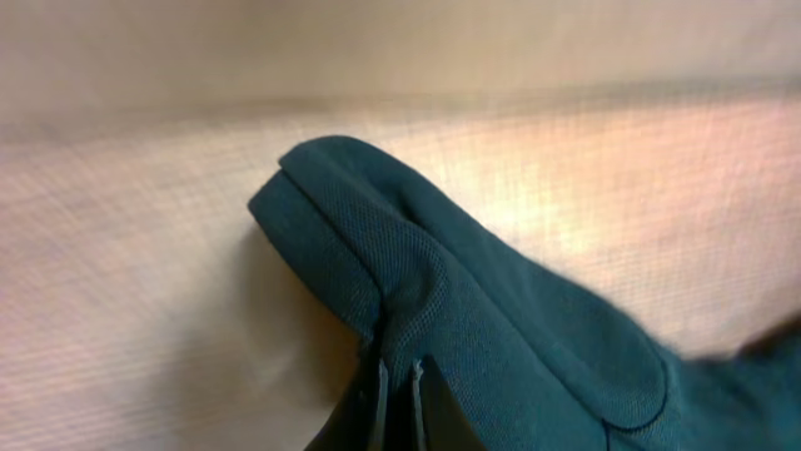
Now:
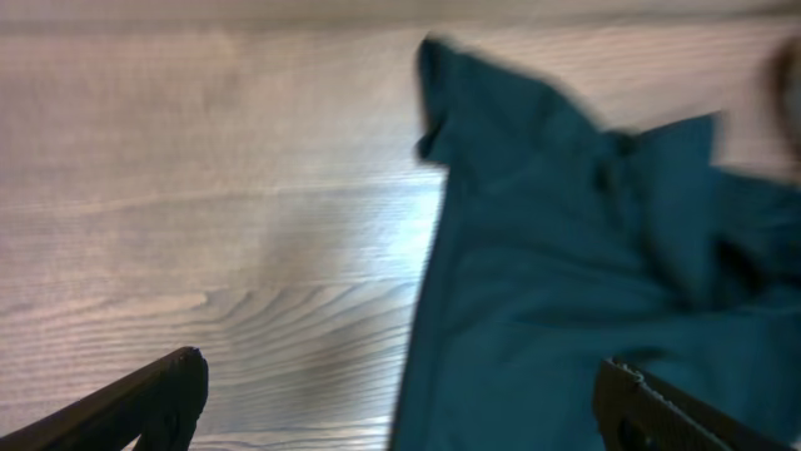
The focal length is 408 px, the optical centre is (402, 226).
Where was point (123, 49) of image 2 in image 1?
out of view
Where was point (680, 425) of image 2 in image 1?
on the gripper
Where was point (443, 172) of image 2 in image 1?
out of view
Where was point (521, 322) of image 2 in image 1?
out of view
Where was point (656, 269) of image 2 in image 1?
out of view
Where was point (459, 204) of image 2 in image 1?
out of view
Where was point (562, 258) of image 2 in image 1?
out of view
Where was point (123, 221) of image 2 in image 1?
out of view
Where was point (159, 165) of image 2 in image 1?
out of view
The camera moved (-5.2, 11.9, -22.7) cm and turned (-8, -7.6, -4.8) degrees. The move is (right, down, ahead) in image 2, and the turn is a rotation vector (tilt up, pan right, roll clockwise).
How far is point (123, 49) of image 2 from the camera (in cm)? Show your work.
Same point in image 1: out of view, so can't triangulate
Depth by eye: about 38.2 cm
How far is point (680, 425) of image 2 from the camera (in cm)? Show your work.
Same point in image 1: it moves with the camera, so can't triangulate
Depth by eye: about 6.7 cm
